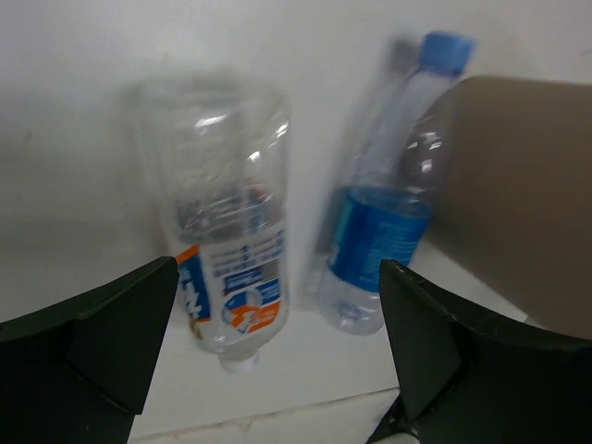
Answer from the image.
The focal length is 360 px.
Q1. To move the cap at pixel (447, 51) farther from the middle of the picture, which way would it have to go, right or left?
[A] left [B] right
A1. [B]

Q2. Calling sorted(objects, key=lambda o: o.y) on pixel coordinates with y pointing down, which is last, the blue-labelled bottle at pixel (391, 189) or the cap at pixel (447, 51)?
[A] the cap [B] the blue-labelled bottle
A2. [B]

